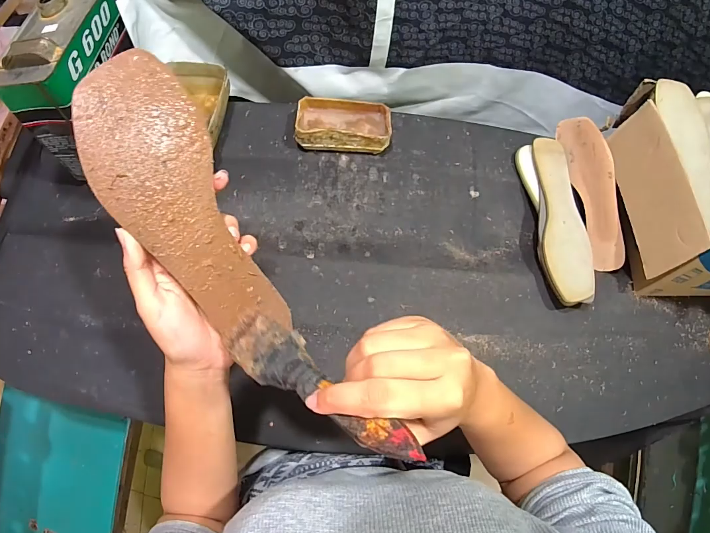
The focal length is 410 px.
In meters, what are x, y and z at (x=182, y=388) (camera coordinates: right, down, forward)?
(-0.125, 0.091, 0.272)

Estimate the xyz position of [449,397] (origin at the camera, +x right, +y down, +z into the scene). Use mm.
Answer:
(50, 67, 200)

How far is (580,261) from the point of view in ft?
1.635

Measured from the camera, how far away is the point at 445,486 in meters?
0.264

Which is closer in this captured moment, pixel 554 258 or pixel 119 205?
pixel 119 205

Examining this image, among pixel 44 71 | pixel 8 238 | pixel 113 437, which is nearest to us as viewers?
pixel 44 71

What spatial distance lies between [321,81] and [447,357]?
0.626 metres

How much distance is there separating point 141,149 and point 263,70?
0.652m

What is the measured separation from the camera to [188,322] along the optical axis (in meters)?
0.252

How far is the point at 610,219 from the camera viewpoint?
0.531 m

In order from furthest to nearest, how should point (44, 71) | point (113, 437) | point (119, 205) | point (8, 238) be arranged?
point (113, 437), point (8, 238), point (44, 71), point (119, 205)

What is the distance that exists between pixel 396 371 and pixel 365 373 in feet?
0.052

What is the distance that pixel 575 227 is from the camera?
52.0cm

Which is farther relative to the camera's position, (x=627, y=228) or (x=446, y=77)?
(x=446, y=77)

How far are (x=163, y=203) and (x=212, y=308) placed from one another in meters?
0.079

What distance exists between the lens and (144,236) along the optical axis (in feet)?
0.768

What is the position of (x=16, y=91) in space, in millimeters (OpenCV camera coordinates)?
(-355, -185, 291)

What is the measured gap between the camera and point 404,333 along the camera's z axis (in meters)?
0.228

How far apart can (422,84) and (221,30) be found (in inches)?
15.74

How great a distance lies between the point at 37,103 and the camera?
0.303 m

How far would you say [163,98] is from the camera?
23.4 cm

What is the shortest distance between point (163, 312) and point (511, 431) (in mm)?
272

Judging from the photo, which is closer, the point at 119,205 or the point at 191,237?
the point at 119,205
